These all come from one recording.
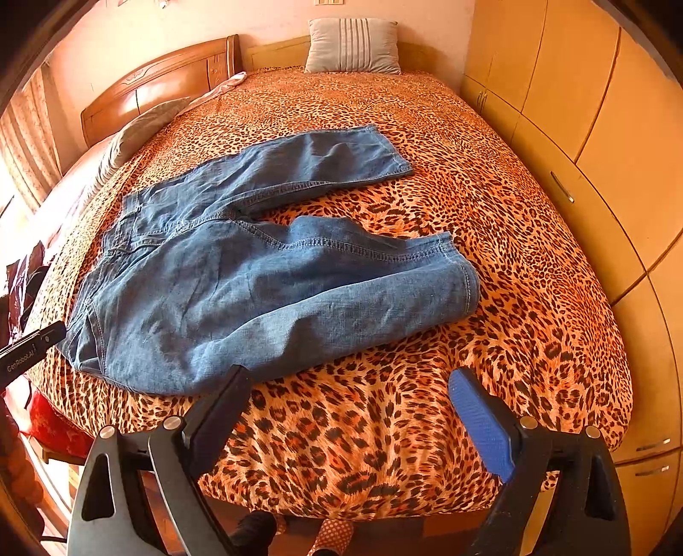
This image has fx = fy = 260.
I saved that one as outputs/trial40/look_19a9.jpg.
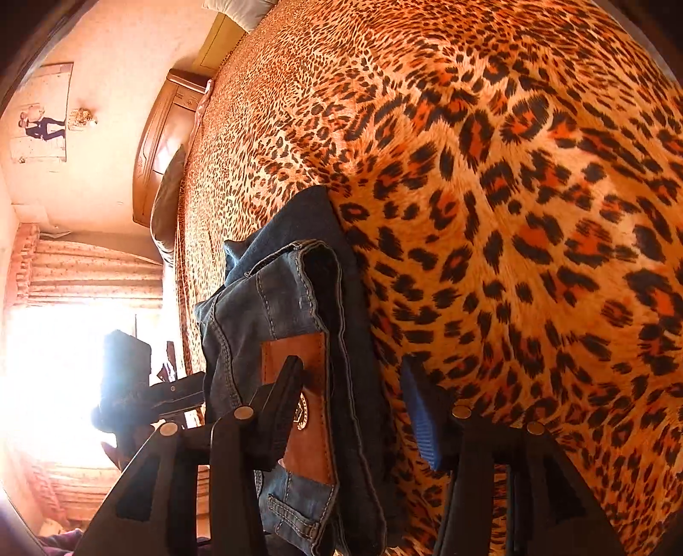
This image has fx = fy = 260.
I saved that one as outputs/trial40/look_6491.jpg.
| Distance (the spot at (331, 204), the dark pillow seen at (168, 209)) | 88 cm |
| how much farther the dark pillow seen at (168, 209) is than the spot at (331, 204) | 59 cm |
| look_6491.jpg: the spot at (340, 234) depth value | 14 cm |
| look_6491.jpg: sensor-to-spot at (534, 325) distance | 7 cm |
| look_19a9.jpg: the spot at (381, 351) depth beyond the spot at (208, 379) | 5 cm |
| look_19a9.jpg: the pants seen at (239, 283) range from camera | 27 cm |
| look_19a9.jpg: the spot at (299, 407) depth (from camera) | 22 cm |
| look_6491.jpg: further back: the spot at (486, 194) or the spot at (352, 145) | the spot at (352, 145) |
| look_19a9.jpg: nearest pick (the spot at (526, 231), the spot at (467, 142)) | the spot at (526, 231) |
